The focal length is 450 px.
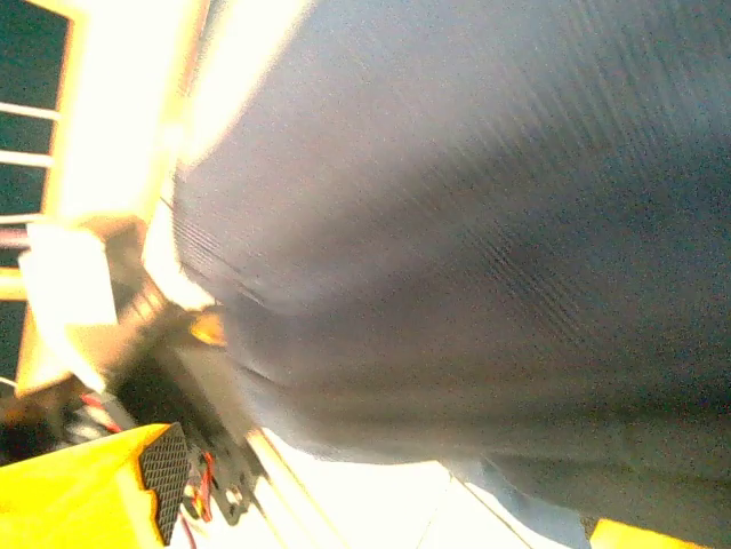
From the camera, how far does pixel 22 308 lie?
589 millimetres

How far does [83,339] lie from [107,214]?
2.25 inches

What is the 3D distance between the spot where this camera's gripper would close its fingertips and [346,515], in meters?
0.247

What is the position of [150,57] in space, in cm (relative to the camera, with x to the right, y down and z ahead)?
(-26.3, -27.1, 54.6)

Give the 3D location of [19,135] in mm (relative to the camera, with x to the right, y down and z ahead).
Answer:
(-395, -164, 511)

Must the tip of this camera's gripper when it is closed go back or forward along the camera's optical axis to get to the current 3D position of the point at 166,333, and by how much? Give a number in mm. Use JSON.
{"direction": "forward", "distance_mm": 126}

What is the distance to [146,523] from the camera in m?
0.079

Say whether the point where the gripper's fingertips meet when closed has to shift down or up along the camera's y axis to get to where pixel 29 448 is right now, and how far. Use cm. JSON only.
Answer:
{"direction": "down", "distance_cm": 4.8}

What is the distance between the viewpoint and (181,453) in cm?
9.3

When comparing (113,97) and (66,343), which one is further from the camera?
(113,97)

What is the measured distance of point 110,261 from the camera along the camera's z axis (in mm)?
192

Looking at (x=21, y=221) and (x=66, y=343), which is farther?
(x=21, y=221)

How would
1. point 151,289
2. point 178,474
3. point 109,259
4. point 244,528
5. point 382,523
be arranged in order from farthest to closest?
1. point 244,528
2. point 382,523
3. point 151,289
4. point 109,259
5. point 178,474

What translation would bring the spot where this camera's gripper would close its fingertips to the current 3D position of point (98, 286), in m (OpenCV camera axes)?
(-0.116, -0.031, 0.099)

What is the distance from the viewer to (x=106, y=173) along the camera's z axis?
0.574 meters

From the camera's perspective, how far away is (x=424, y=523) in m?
0.259

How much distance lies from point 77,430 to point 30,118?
1.508ft

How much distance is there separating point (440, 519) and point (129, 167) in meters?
0.560

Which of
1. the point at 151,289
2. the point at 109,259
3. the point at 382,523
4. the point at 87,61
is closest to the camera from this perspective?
the point at 109,259

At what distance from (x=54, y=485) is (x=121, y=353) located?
15.1cm

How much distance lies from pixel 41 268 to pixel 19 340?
0.538m

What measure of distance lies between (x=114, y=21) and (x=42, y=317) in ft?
1.554

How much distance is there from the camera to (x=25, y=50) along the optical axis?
48.4 cm

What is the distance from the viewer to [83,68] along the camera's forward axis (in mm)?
516

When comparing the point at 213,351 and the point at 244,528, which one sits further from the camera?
the point at 244,528

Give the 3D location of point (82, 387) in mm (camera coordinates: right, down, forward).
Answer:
(-140, 53, 222)

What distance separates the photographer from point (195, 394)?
0.211 m
